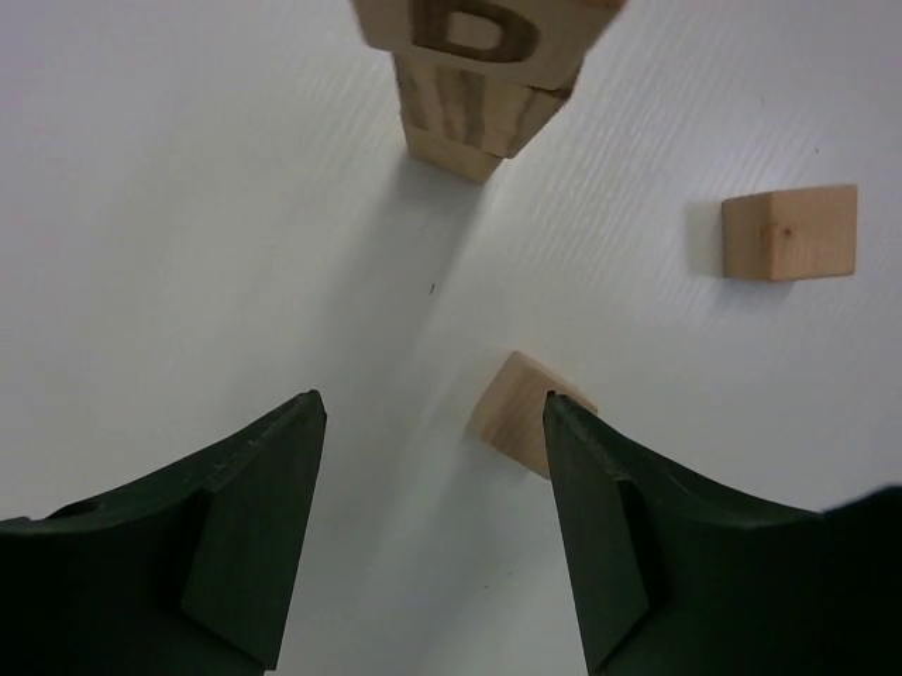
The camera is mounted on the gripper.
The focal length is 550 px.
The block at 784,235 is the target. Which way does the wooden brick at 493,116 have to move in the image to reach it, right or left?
Right
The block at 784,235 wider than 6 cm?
No
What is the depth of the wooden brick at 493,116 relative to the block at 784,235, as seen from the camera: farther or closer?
Closer
